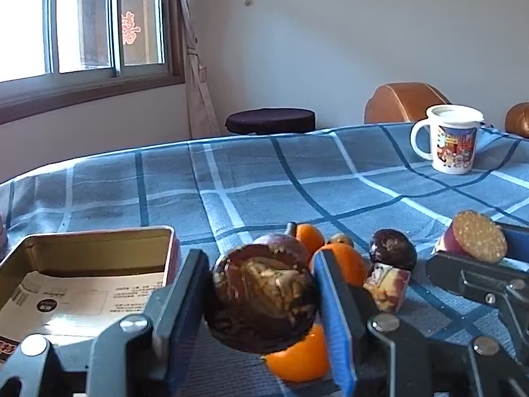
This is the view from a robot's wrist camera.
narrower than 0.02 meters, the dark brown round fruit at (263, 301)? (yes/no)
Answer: no
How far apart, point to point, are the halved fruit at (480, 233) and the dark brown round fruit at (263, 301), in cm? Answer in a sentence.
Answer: The direct distance between the halved fruit at (480, 233) and the dark brown round fruit at (263, 301) works out to 11.6 centimeters.
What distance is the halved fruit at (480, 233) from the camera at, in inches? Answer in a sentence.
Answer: The range from the camera to the halved fruit at (480, 233) is 5.6 inches.
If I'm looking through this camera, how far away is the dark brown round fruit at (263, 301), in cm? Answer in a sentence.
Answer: Measured from the camera, the dark brown round fruit at (263, 301) is 9.8 centimeters away.
